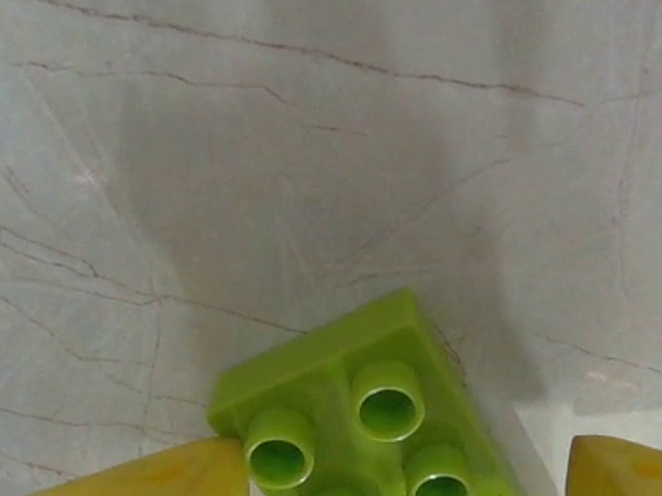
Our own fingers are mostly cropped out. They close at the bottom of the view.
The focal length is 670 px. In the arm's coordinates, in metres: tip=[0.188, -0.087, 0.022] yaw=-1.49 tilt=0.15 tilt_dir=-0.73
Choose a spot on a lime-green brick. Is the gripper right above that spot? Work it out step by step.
Lime-green brick: pixel (368, 447)
Where the gripper would land: (404, 472)
Gap right in the picture ≈ -0.005 m
Gap up in the picture ≈ 0.004 m
Picture right, in the arm's axes = (cos(yaw), sin(yaw)) = (cos(-1.49), sin(-1.49)) = (0.081, -0.997)
Picture up, in the arm's axes = (-sin(yaw), cos(yaw)) = (0.997, 0.081)
Move = gap right * picture right + gap up * picture up = -0.005 * (0.081, -0.997) + 0.004 * (0.997, 0.081) = (0.004, 0.005) m
New position = tip + move = (0.188, -0.087) + (0.004, 0.005) = (0.192, -0.082) m
Distance to move = sqrt(0.004^2 + 0.005^2) = 0.006 m
Lined up (within 0.02 m)? 0.006 < 0.02, so yes
